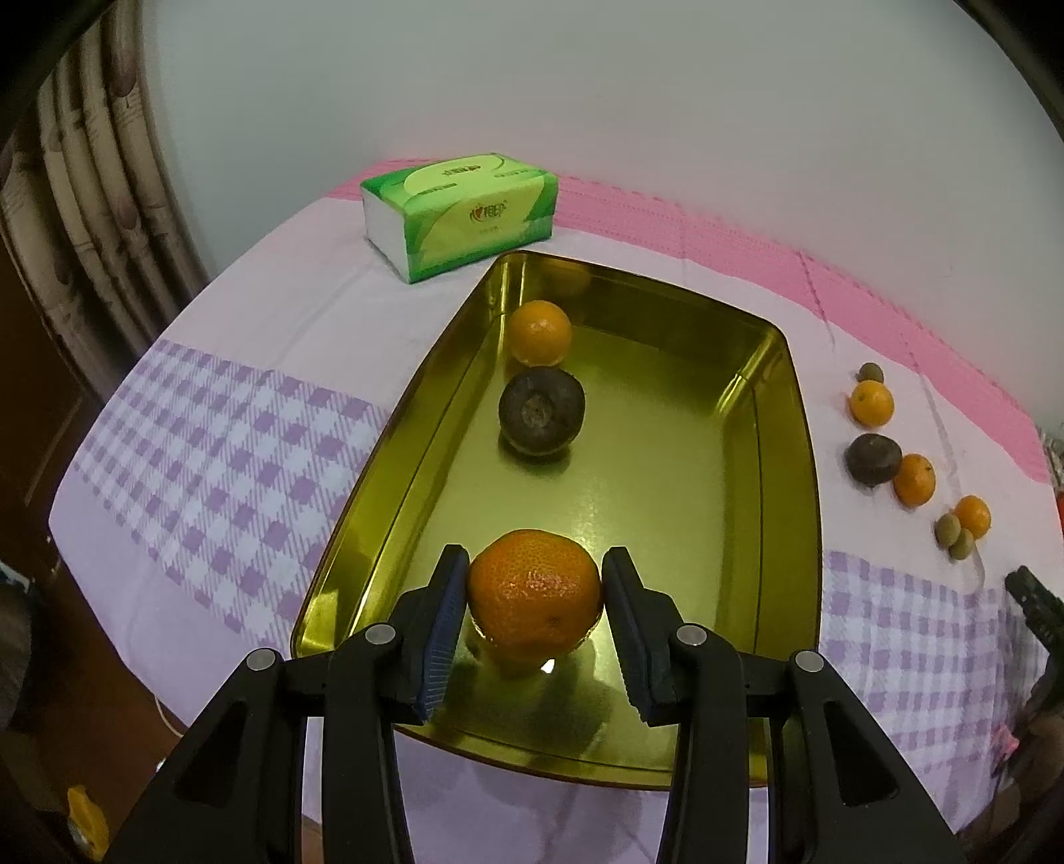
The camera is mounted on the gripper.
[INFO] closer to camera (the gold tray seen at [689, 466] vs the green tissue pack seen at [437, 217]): The gold tray.
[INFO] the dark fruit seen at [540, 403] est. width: 39 mm.
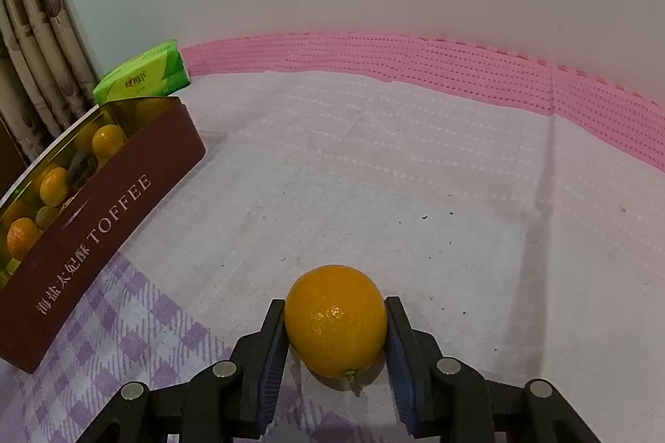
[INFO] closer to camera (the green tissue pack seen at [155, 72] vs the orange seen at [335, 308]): The orange.
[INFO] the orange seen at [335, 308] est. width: 34 mm.
